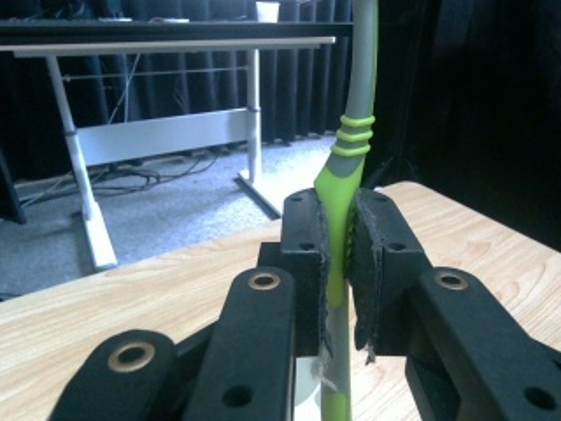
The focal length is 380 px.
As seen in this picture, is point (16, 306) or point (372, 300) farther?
point (16, 306)

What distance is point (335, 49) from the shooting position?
2436 mm

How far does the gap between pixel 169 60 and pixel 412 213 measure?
1.62 m

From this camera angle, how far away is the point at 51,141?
1.88 m

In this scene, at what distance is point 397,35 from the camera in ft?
4.73

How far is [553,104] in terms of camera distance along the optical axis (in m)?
1.09

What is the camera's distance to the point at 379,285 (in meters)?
0.08

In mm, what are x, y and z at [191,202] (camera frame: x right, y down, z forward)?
(-410, -37, 1801)

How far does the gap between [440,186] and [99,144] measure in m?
1.37

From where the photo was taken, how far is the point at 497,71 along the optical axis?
121.6 cm

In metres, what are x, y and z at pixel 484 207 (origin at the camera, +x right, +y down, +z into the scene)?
(0.755, -0.010, 1.365)

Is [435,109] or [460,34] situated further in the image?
[435,109]

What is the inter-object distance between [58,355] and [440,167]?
1.47m

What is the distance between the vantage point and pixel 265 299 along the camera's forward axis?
0.224ft

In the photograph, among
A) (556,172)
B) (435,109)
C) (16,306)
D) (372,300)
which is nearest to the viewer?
(372,300)

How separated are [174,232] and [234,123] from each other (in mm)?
565

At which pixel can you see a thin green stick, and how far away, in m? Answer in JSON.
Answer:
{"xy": [347, 167], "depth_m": 0.098}

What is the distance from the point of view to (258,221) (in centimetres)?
166.2
